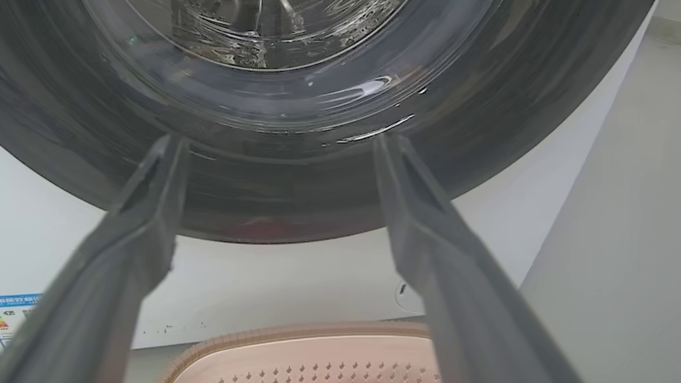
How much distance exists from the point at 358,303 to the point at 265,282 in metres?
0.122

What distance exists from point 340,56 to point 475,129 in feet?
0.416

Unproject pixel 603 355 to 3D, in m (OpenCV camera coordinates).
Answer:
(0.326, 0.202, 0.658)

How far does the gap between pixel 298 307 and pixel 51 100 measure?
35.0 centimetres

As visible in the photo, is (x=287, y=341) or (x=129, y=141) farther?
(x=287, y=341)

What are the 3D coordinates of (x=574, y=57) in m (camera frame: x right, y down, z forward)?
(0.170, -0.098, 0.353)

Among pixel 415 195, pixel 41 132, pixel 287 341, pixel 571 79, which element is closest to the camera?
pixel 415 195

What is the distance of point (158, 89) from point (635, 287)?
28.38 inches

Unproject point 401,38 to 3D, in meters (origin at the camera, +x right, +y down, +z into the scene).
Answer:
(0.052, -0.130, 0.399)

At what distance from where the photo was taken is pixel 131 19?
326 mm

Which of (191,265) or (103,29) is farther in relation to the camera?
(191,265)

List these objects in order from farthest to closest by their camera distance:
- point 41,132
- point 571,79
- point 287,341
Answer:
point 287,341, point 571,79, point 41,132

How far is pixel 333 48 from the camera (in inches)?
15.82

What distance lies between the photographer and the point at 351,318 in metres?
0.594

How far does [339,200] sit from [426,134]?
87mm

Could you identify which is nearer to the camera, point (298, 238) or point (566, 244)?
point (298, 238)

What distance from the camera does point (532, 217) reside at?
0.542 metres

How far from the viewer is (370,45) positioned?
0.404m

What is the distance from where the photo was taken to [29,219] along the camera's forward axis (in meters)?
0.389

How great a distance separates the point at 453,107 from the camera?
374 millimetres

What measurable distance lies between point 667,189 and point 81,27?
3.283 ft

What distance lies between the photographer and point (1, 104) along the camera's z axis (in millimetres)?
283

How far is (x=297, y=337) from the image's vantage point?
0.457 meters
